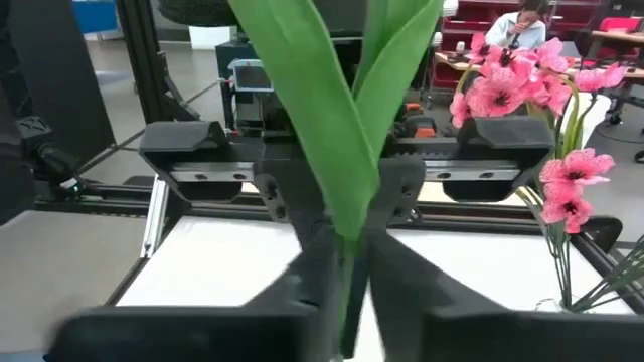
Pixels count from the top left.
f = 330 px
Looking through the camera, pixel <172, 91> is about 50.3 centimeters away.
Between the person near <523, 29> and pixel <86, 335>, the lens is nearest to pixel <86, 335>.
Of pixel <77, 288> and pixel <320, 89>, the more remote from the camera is pixel <77, 288>.
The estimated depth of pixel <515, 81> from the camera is 21.5 centimeters.
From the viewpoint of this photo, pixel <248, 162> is 15.3 centimeters away.
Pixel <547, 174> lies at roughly 20.4 centimeters from the camera.
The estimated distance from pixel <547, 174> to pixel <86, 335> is 23.8 centimeters.
